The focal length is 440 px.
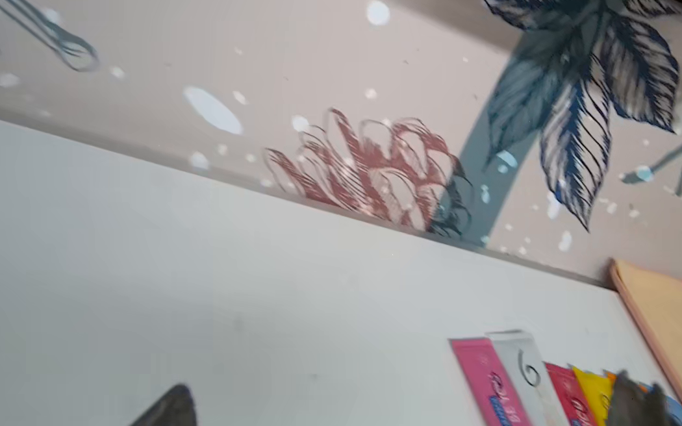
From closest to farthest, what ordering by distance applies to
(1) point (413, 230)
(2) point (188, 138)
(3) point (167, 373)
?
(3) point (167, 373) → (2) point (188, 138) → (1) point (413, 230)

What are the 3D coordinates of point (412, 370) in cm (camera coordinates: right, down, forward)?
(6.4, 12.5, 39.1)

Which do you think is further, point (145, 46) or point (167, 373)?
point (145, 46)

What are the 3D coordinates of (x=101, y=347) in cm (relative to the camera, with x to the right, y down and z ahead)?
(-16.0, 8.3, 33.6)

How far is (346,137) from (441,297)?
0.196 meters

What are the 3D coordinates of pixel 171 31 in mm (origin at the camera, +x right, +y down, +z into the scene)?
(-165, -170, 437)

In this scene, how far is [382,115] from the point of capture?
1.589ft

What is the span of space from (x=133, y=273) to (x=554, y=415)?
0.370 meters

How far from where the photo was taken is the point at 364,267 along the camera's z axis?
46.1cm

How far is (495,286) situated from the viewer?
503 mm

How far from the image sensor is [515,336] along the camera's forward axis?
17.84 inches

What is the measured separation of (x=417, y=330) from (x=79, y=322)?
268mm

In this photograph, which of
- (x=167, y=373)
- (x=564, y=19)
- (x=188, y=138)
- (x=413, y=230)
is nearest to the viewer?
(x=167, y=373)

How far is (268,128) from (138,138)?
139mm

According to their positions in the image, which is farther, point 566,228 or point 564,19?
point 566,228

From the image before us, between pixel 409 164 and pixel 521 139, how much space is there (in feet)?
0.456

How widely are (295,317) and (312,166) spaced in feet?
0.607

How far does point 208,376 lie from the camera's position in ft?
1.121

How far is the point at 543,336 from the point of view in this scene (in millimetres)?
468

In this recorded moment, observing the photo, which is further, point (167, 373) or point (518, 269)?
point (518, 269)

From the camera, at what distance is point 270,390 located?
13.65 inches

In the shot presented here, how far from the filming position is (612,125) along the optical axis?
19.23 inches

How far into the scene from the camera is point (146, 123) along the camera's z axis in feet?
1.613
